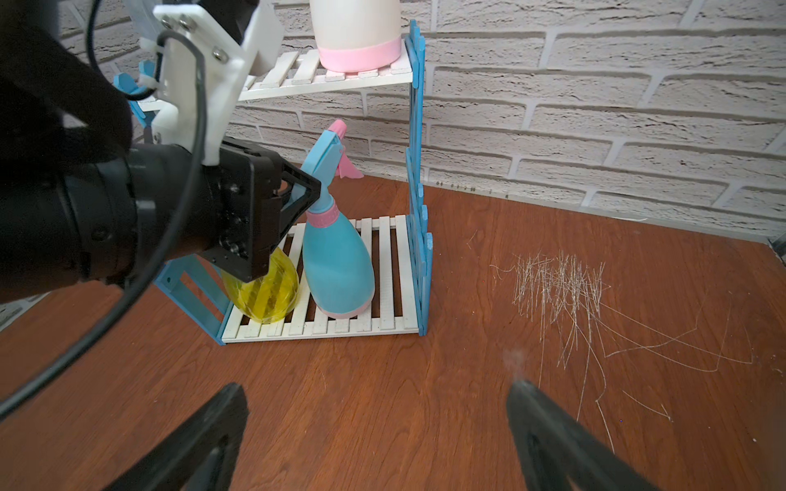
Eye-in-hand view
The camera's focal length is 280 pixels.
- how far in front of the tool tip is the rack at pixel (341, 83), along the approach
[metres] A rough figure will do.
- The fingertips would draw even with the rack at pixel (341, 83) after a forward move of 0.25 metres.
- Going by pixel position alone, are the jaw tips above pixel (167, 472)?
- Yes.
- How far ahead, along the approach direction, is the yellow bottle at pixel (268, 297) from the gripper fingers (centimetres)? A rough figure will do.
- In the pointing direction, the distance still to close between the jaws and the yellow bottle at pixel (268, 297) is 24 centimetres.
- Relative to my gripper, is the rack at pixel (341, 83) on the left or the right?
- Relative to the end effector, the rack at pixel (341, 83) falls on the left.
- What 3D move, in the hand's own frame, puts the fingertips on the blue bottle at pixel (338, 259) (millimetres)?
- The hand-frame displacement from the fingertips to the blue bottle at pixel (338, 259) is 47 millimetres to the left, 64 millimetres down and 199 millimetres forward.
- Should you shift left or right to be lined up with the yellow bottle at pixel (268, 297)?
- To line up with the yellow bottle at pixel (268, 297), the gripper must shift left.
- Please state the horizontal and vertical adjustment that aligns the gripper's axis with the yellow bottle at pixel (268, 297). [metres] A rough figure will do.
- To line the gripper up with the yellow bottle at pixel (268, 297) in its own frame, it should move 0.15 metres to the left and 0.14 metres down.
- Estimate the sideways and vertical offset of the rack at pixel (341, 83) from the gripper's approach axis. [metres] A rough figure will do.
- To center the rack at pixel (341, 83) on the tool axis, the gripper moves 0.04 metres to the left and 0.10 metres up.
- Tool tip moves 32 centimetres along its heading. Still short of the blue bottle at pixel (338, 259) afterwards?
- No
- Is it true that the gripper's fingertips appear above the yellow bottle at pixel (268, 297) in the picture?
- No.
